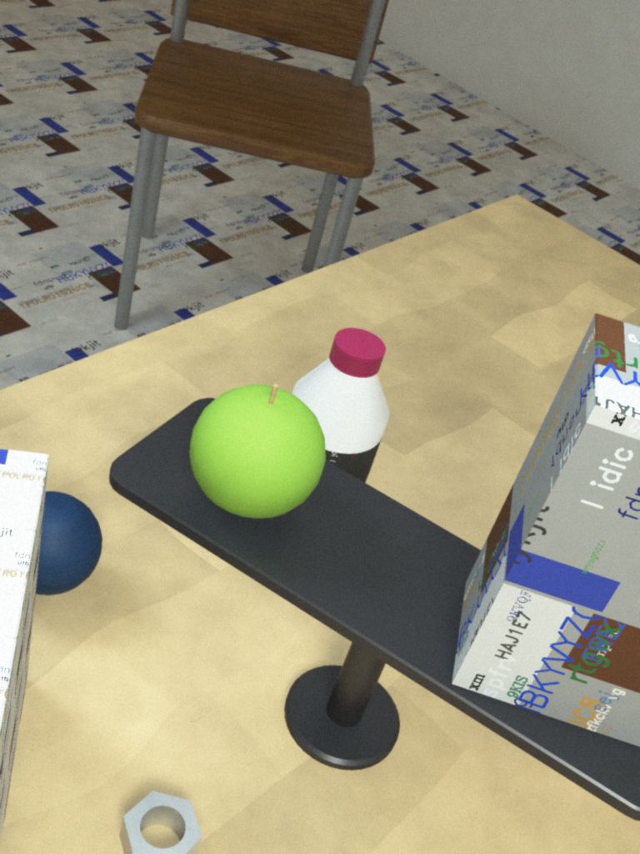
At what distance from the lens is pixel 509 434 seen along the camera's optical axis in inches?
31.36

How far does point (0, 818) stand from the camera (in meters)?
0.42

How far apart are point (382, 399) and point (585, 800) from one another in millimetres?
246

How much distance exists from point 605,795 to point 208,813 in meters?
0.19

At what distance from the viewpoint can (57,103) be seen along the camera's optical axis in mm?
2811

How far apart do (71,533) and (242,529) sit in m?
0.11

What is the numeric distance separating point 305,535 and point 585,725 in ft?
0.49

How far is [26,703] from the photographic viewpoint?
0.52 meters

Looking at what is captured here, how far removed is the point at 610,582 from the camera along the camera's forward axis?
390mm

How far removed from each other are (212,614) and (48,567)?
0.333 ft

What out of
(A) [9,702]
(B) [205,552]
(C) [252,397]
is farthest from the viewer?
(B) [205,552]

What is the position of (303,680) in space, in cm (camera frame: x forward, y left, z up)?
(56.2, 0.9, -13.8)

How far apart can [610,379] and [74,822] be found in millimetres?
317

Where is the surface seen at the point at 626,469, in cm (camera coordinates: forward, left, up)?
(35.9, -10.7, -1.5)

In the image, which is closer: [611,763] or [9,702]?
[9,702]

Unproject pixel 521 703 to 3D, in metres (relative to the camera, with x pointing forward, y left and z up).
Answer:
(0.440, -0.086, -0.118)

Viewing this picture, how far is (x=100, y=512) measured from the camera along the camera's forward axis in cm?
63.3

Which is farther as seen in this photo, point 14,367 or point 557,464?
point 14,367

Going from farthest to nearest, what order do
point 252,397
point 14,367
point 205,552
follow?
point 14,367 → point 205,552 → point 252,397

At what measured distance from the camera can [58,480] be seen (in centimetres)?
64.5

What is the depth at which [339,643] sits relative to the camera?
1.962 feet

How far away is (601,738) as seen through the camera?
0.44 meters
